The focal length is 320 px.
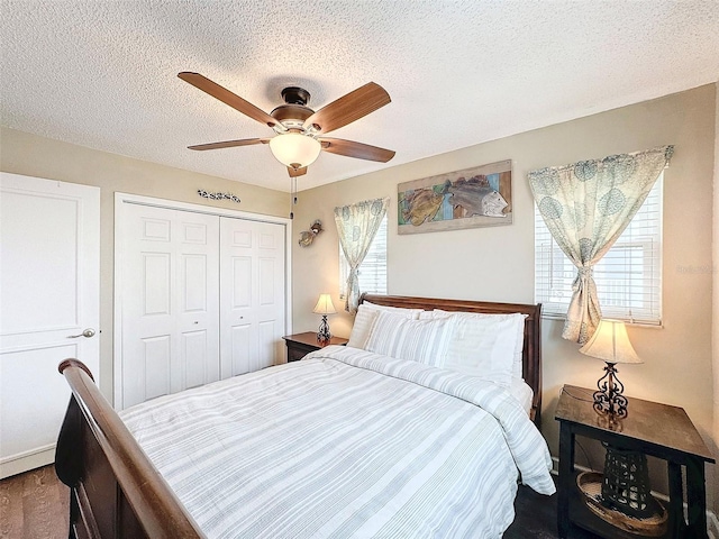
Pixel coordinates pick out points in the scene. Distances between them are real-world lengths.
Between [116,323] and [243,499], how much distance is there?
257 cm

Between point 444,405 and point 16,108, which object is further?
point 16,108

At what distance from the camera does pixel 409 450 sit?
47.6 inches

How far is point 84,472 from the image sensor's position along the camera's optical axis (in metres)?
1.32

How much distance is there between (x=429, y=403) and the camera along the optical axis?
1.60 meters

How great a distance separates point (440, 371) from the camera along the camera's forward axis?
1.87m

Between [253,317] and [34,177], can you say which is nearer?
[34,177]

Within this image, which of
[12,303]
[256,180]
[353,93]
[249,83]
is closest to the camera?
[353,93]

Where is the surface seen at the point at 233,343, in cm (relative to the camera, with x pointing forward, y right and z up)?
(361, -144, -84)

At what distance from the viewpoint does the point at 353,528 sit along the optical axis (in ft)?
2.80

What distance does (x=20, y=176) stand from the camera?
221 centimetres

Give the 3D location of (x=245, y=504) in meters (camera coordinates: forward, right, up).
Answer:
(0.92, -0.33, -0.68)

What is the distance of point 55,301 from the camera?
2359mm

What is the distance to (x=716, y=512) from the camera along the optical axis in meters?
1.64

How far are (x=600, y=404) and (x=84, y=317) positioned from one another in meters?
3.64

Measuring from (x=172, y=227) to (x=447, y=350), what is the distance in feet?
9.33

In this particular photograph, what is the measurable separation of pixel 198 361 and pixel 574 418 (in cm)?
329

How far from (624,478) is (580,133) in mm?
2073

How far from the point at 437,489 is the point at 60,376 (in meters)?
2.85

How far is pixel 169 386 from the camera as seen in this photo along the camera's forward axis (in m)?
3.14

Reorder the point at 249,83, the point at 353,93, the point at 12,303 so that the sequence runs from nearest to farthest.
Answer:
the point at 353,93 < the point at 249,83 < the point at 12,303

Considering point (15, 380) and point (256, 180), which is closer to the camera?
point (15, 380)

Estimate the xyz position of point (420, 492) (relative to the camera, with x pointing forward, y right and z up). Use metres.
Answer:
(1.02, 0.20, -0.72)
